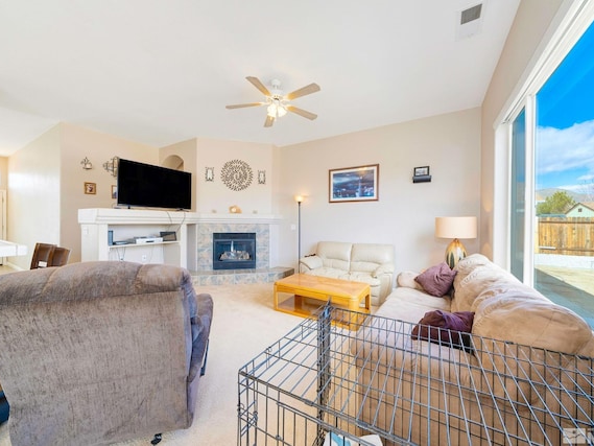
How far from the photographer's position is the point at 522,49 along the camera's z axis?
180 centimetres

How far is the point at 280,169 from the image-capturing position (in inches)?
201

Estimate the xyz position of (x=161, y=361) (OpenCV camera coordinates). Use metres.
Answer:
(-0.64, 0.66, 1.12)

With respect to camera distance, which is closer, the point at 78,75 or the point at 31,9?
the point at 31,9

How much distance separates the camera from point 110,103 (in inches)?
127

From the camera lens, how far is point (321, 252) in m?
4.33

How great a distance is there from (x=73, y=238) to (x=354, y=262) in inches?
183

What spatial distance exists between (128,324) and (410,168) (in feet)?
13.1

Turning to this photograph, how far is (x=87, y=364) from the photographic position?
3.36 feet

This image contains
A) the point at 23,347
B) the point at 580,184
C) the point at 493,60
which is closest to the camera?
the point at 23,347

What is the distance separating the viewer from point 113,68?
2.48 m

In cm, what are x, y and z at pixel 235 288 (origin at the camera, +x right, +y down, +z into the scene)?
(-105, 111, 404)

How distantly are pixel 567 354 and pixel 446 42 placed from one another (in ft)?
8.01

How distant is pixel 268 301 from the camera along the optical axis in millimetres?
3431

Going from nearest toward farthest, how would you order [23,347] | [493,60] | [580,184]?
[23,347] → [580,184] → [493,60]

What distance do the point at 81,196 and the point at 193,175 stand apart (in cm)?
183

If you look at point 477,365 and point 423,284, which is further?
point 423,284

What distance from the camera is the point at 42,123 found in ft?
12.6

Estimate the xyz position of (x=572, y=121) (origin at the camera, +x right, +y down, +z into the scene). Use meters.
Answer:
(1.61, -0.59, 1.45)

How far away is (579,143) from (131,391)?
267cm

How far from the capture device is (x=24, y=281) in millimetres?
897

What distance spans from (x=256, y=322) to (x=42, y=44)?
3.37 m

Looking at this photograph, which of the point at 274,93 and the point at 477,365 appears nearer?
the point at 477,365
